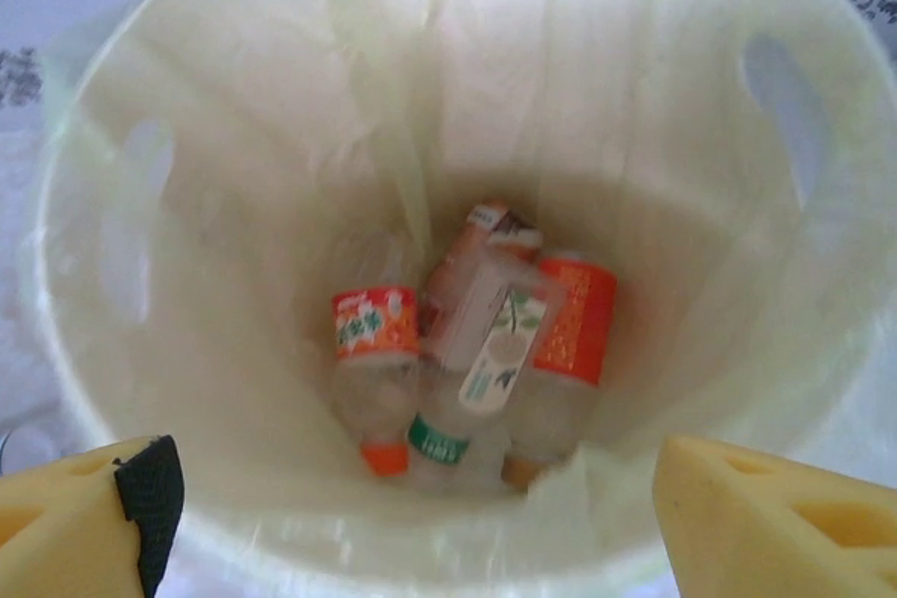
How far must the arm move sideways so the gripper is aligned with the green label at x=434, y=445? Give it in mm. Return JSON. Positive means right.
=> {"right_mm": 14}
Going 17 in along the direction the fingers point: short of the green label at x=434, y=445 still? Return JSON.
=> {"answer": false}
